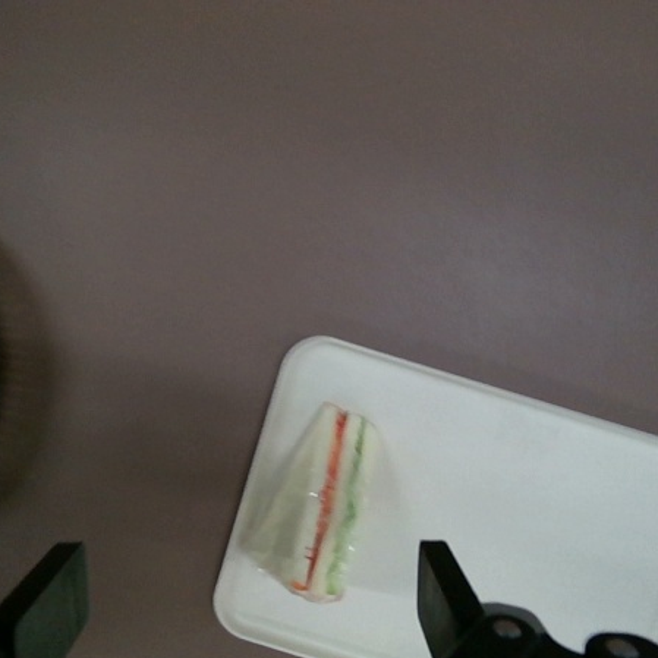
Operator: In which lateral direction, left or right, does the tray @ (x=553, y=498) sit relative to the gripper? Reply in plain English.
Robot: That's right.
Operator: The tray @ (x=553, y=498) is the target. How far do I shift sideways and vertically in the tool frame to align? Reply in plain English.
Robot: It's 0.204 m to the right and 0.112 m down in the gripper's frame.
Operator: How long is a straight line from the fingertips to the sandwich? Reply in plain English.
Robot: Approximately 0.298 m.
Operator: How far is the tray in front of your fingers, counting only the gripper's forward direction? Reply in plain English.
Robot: Approx. 0.288 m.
